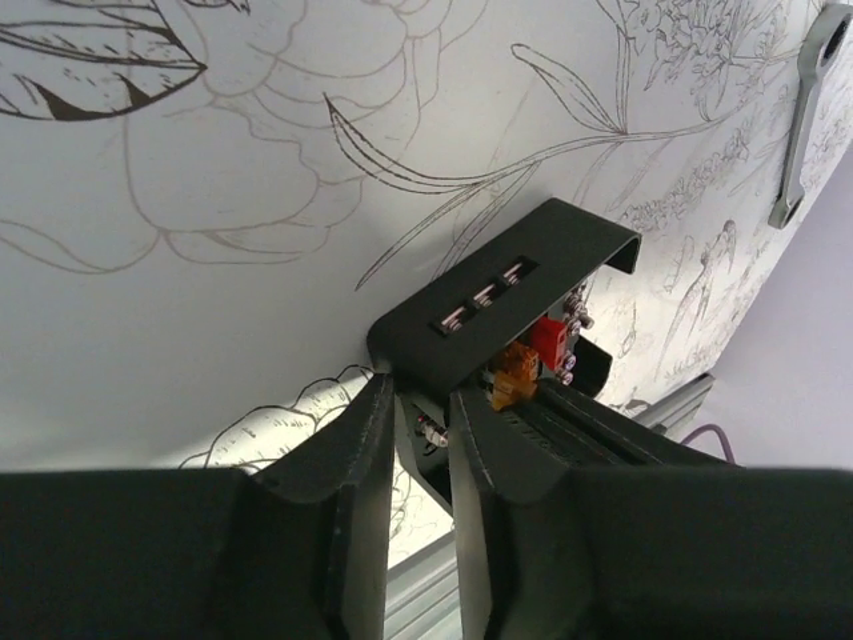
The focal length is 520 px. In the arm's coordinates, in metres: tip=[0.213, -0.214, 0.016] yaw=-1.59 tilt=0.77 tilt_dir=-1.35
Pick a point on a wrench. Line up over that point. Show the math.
Wrench: at (824, 39)
Spot straight below the gripper: (405, 384)
Offset right in the picture ≈ 0.303 m
Offset up in the picture ≈ 0.044 m
Picture right, in the arm's axes = (cos(yaw), sin(yaw)) = (cos(-1.59), sin(-1.59)) = (-0.019, -1.000)
Picture up, in the arm's axes = (-sin(yaw), cos(yaw)) = (1.000, -0.019)
Move = offset right × picture right + offset up × picture up = 0.303 × (-0.019, -1.000) + 0.044 × (1.000, -0.019) = (0.038, -0.304) m
Target = tip + move = (0.213, -0.214) + (0.038, -0.304) = (0.251, -0.518) m
Length of the move = √(0.038² + (-0.304)²) = 0.306 m
Lined up to begin with (within 0.02 m)? 0.306 ≥ 0.02, so no
